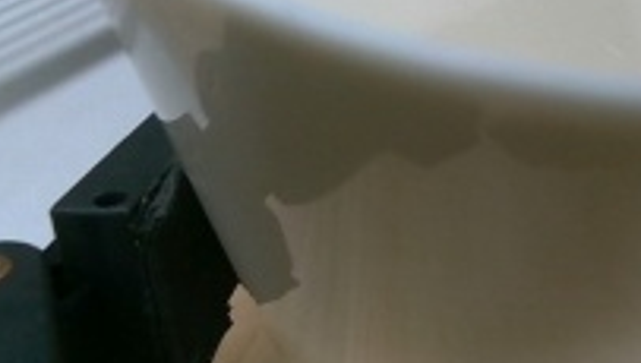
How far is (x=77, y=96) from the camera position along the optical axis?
0.26 meters

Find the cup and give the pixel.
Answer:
[576,149]

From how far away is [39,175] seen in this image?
9.51 inches

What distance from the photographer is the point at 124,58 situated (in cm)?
27.0

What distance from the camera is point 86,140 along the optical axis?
9.77 inches

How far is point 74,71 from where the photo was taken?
269mm

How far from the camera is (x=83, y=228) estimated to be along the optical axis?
7.8 centimetres

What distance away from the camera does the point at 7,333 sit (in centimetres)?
6.8

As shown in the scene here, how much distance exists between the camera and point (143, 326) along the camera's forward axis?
0.266 ft
